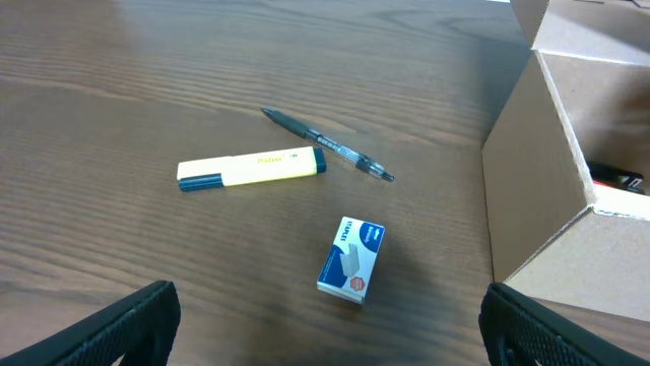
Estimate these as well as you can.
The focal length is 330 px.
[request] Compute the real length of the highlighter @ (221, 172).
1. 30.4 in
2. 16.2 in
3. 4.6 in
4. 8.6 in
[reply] 3
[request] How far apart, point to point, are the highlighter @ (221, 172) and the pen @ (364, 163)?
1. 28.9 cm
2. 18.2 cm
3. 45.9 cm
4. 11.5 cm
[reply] 4
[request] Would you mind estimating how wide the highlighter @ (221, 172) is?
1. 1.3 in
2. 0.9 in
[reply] 2
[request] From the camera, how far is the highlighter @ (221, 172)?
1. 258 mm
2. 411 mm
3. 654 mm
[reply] 1
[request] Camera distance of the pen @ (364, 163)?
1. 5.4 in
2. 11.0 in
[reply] 2
